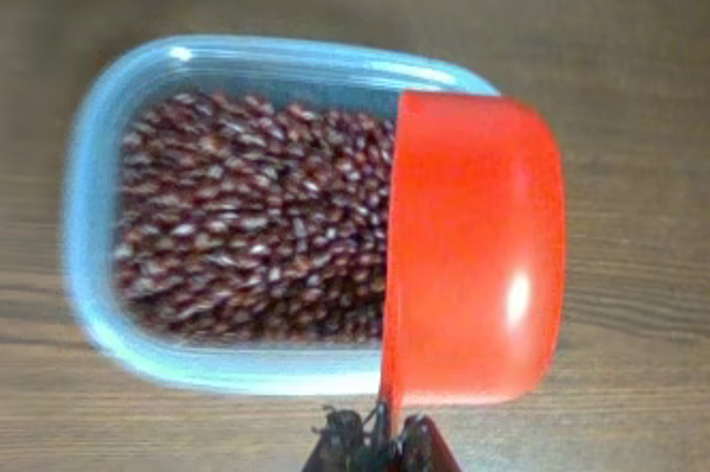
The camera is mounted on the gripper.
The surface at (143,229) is 5 cm above the table.
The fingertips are 21 cm off the table.
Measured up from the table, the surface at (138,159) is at 6 cm.
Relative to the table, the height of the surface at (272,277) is 5 cm.
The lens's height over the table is 31 cm.
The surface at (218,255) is 5 cm above the table.
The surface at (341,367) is 7 cm above the table.
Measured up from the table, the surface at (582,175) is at 0 cm.
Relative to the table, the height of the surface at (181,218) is 5 cm.
